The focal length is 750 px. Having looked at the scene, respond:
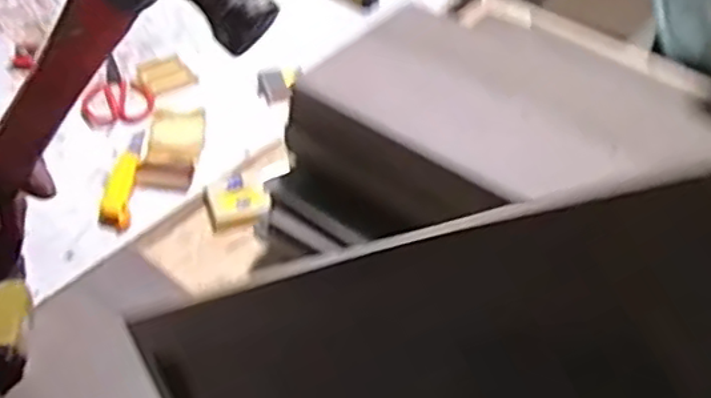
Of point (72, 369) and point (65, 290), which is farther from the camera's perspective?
point (65, 290)

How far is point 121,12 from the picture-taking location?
0.261 m

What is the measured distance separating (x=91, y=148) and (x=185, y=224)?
176mm

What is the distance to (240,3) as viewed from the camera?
0.821 feet

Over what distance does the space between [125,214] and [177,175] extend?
89 mm

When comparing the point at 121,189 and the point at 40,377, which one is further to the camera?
the point at 121,189

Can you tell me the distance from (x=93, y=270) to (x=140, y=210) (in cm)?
10.7

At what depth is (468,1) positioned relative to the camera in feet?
4.307

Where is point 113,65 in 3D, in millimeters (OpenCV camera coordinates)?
(-356, -196, 1101)

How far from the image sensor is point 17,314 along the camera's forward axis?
29.22 inches

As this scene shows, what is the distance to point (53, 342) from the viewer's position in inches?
29.68

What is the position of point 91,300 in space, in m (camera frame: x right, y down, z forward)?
(-0.282, 0.108, 0.798)

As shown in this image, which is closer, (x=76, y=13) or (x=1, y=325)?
(x=76, y=13)

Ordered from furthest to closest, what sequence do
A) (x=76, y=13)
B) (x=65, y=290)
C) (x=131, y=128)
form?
(x=131, y=128) → (x=65, y=290) → (x=76, y=13)

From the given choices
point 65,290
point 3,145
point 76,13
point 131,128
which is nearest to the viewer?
point 76,13

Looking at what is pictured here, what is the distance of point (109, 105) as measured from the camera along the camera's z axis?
1026 millimetres

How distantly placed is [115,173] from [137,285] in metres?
0.176

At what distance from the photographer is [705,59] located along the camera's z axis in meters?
1.204

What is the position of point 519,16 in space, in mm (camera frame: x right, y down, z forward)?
(286, -318, 1304)

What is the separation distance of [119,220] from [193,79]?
11.28 inches

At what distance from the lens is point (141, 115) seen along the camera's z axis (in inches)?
40.38

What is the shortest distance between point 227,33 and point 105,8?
44 millimetres

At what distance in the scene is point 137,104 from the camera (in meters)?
1.037
